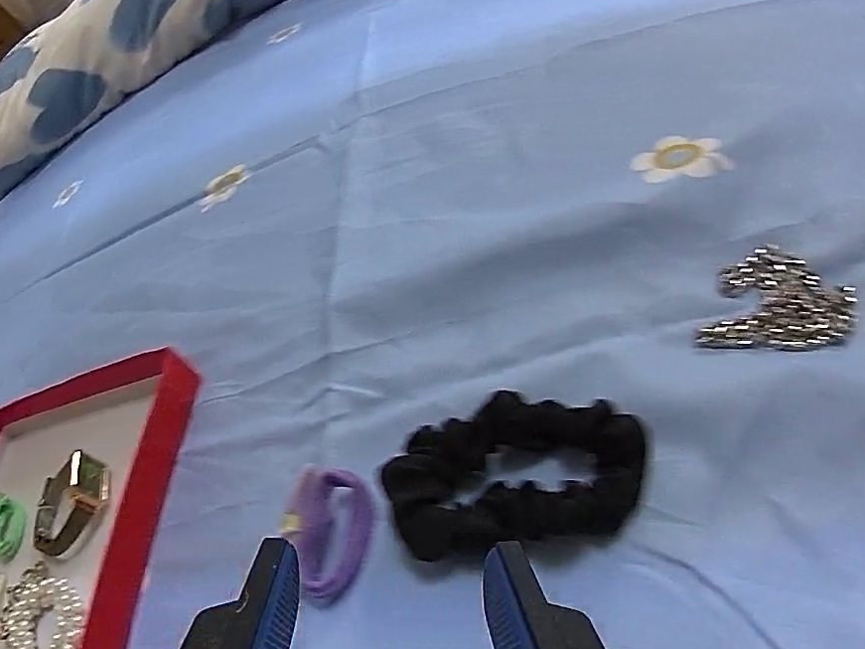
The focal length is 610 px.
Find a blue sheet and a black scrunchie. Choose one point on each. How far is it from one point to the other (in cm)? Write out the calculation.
Blue sheet: at (828, 485), depth ≈ 15.4 cm
Black scrunchie: at (443, 462), depth ≈ 21.2 cm
Difference across the image ≈ 11.9 cm
Depth difference = 21.2 − 15.4 = 5.8 cm
Distance = √(difference across the image² + depth difference²) = √(11.9² + 5.8²) = 13.2 cm
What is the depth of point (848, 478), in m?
0.15
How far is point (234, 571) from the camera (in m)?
0.24
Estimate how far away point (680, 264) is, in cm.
22.9
